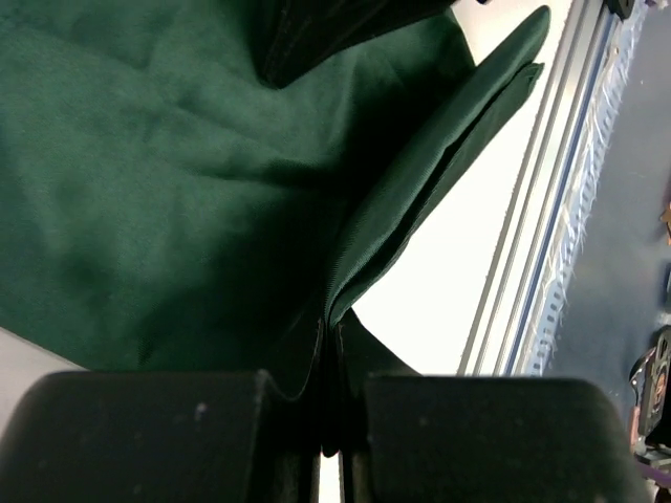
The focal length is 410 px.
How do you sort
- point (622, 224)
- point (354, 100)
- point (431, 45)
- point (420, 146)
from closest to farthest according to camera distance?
point (420, 146), point (354, 100), point (431, 45), point (622, 224)

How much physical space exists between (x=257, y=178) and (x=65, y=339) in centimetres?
9.2

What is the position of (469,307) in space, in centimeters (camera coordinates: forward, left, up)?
(29.6, -9.5, -3.9)

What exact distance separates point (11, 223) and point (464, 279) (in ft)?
0.824

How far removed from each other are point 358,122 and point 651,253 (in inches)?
21.70

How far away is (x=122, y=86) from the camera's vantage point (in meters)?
0.139

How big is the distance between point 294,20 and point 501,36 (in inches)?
7.68

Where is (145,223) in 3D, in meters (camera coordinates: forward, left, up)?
(0.150, 0.070, 0.011)

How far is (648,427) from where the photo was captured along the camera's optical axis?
0.629m

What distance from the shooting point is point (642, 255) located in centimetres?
52.9

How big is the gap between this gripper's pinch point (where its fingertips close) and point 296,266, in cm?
4.8

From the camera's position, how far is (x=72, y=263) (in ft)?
0.451

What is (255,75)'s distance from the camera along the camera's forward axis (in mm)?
168

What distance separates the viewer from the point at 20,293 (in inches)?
5.09

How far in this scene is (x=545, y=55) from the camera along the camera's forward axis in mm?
318

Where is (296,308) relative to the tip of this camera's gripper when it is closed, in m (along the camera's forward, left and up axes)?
(0.046, 0.016, -0.008)

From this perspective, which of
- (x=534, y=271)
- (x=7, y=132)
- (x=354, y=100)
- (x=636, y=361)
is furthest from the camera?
(x=636, y=361)

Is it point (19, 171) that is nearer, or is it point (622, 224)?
point (19, 171)

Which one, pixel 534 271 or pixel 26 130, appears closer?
pixel 26 130

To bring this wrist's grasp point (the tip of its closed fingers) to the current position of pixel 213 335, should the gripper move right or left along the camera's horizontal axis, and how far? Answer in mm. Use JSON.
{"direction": "left", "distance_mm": 48}

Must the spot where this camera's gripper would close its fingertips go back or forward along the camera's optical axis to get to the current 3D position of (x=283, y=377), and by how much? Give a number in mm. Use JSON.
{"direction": "back", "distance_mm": 72}

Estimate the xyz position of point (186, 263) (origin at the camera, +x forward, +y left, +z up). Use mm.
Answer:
(161, 59, -4)

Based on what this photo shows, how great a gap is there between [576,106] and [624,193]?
0.160 m

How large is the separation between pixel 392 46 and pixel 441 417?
0.215 metres

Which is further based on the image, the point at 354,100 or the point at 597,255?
the point at 597,255

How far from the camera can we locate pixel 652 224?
541 mm

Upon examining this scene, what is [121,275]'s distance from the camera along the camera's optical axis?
147 millimetres
